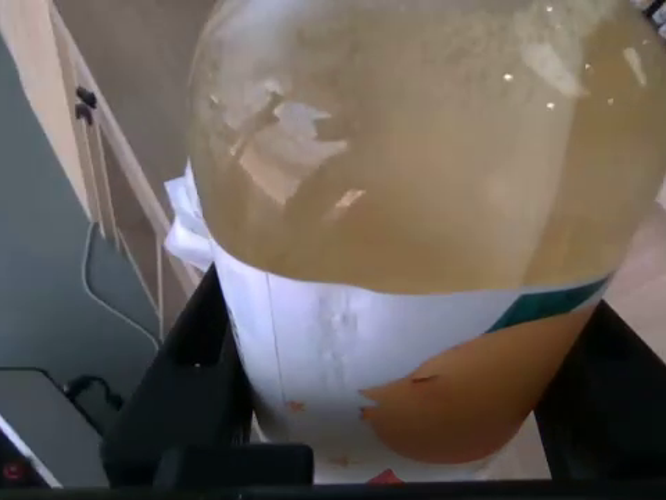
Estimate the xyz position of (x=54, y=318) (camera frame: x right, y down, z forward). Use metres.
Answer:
(-0.594, 0.147, 0.971)

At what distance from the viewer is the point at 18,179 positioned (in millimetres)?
1077

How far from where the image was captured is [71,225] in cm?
106.9

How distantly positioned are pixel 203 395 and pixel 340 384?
24 mm

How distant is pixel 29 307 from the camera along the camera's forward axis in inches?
38.02

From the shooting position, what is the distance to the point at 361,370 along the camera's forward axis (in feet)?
0.230

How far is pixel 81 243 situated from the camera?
1.059m

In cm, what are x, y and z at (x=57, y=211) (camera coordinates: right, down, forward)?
(-65.0, -9.1, 107.4)

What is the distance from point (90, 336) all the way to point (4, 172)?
460mm

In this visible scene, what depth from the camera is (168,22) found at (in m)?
0.615

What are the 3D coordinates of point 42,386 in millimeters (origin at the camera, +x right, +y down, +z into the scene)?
(-535, 252, 837)

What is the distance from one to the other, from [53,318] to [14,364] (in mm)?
110

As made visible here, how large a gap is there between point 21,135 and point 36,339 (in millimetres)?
531

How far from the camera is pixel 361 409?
0.076m

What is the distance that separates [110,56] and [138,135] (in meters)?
0.130

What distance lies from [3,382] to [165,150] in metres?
0.605

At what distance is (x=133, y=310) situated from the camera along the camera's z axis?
39.27 inches

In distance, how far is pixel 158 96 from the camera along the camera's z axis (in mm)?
550

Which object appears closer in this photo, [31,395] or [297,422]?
[297,422]
